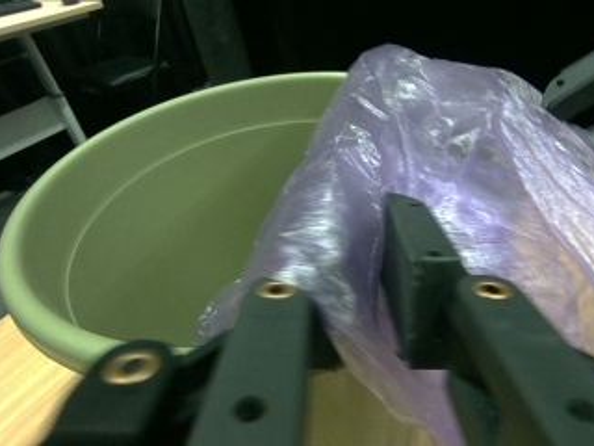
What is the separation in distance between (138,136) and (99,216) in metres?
0.056

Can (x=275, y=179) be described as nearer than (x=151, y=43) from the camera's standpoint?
Yes

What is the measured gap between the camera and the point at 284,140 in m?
0.291

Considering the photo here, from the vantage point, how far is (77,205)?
217mm

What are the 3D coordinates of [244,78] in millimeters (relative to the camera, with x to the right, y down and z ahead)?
(-189, -524, 1486)

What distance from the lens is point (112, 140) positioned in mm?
240

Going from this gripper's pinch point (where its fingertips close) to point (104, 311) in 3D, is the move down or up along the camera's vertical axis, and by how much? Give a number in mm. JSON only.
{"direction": "down", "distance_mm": 42}

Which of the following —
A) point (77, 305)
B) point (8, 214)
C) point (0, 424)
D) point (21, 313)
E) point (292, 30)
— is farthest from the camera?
point (8, 214)

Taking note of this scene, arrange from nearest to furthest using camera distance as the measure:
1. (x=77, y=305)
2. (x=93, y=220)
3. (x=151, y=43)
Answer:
(x=77, y=305) → (x=93, y=220) → (x=151, y=43)

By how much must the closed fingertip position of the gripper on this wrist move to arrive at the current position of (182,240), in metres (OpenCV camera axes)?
(-0.093, 0.010, 0.161)

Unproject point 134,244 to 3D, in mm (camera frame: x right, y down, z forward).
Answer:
(-94, 12, 244)

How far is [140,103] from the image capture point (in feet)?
7.651

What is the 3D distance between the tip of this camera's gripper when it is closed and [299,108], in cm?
19.1

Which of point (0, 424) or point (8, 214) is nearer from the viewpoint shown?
point (0, 424)

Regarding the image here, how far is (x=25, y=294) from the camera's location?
0.475ft

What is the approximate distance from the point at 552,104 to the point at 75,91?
219.0 cm

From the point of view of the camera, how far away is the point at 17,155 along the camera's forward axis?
1943 mm

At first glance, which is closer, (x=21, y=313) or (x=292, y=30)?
(x=21, y=313)

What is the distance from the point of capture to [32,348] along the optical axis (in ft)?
1.260

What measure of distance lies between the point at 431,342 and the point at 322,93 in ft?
0.748

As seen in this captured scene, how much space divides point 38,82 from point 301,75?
6.664ft

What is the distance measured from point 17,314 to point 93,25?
2280 millimetres

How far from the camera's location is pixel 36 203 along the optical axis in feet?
0.630

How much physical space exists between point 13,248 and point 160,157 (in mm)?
115

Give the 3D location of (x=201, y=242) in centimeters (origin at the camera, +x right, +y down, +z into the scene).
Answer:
(-6.4, 1.3, 28.1)

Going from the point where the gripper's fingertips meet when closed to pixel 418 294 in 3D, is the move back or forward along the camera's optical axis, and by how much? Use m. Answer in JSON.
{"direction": "back", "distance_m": 0.038}

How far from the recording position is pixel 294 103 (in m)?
0.281
